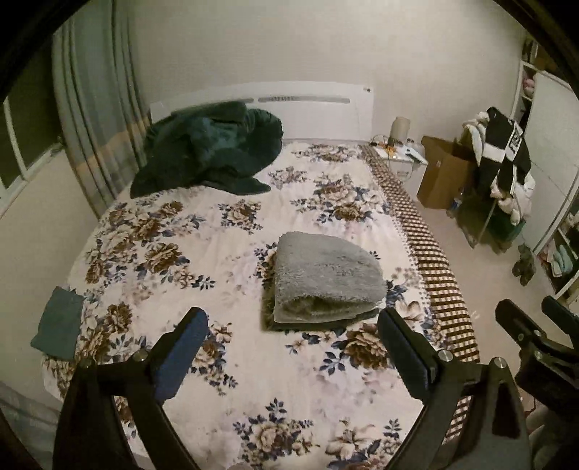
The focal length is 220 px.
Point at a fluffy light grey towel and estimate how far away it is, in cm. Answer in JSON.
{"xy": [326, 280], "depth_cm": 52.5}
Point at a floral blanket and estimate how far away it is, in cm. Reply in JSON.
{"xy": [264, 398], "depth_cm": 46.7}
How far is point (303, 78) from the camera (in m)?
1.309
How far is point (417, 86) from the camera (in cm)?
127.6
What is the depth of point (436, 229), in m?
1.641
